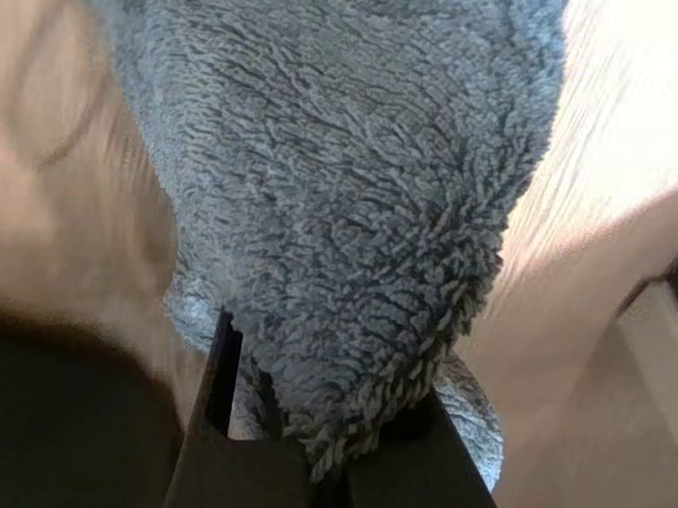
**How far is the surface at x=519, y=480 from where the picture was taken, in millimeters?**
Roughly 923 millimeters.

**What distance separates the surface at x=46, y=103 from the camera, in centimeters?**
Around 34.3 centimeters.

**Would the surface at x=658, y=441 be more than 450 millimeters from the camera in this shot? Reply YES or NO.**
YES

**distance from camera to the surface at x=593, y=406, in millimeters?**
It's roughly 769 millimeters from the lens.

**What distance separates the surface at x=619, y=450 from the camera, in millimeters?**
About 874 millimeters.

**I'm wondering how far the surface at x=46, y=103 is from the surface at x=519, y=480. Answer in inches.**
32.5 inches

